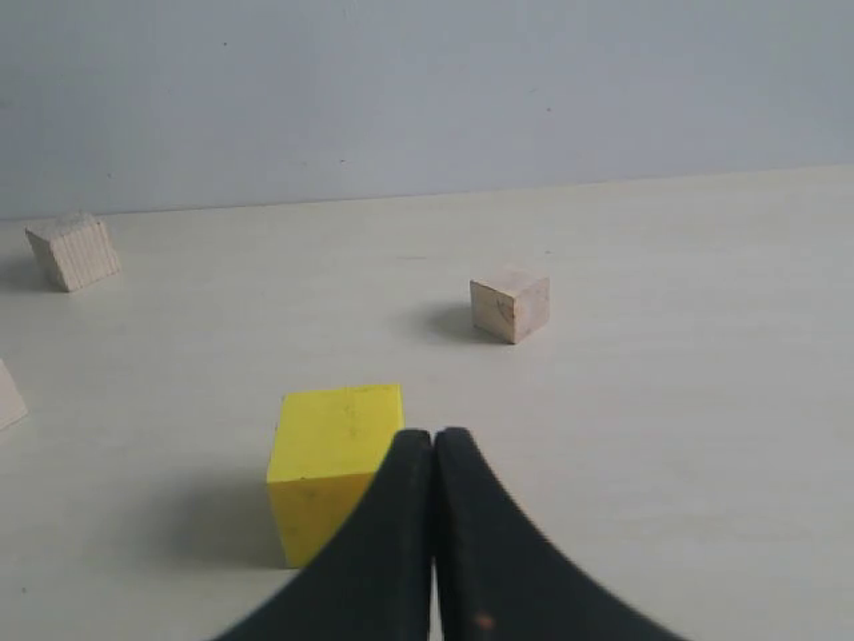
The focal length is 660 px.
Input: Treating the picture as a map oriented with north at the top, which is further south: the smaller pale wood cube at (509, 299) or the yellow cube at (336, 433)?
Output: The yellow cube.
Input: In image coordinates where y increases downward, which object has the bigger y value: the yellow cube at (336, 433) or the smaller pale wood cube at (509, 299)?
Output: The yellow cube.
Input: A tray lid slides in from the camera's right side. Which is hidden last: the smaller pale wood cube at (509, 299) or the yellow cube at (336, 433)?
Output: The yellow cube.
Input: If the yellow cube at (336, 433) slid steadily rightward across the picture while the smaller pale wood cube at (509, 299) stayed put, would their side-to-side gap shrink at first?
Output: Yes.
